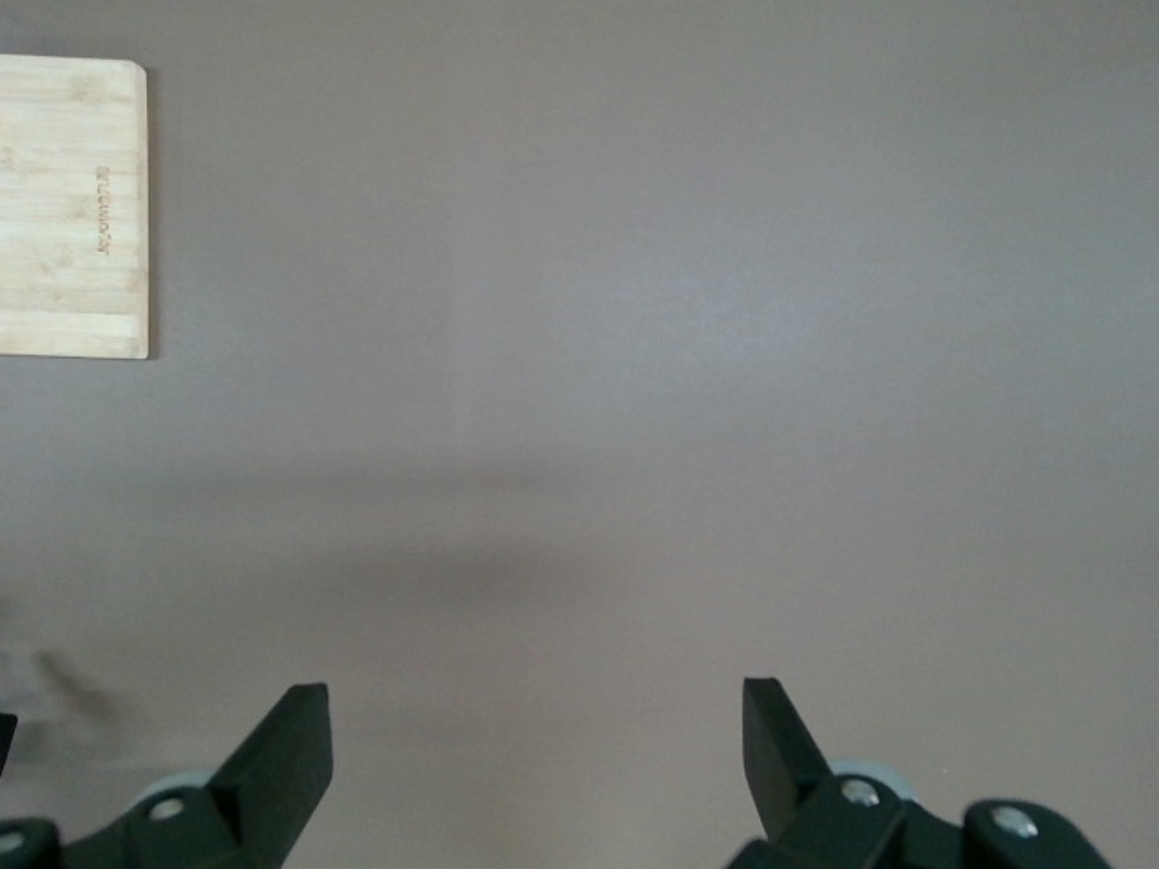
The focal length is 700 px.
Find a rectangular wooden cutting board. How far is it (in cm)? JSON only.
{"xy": [75, 131], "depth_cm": 56.7}
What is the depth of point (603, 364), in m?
0.588
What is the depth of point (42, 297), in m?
0.577
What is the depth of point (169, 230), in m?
0.583
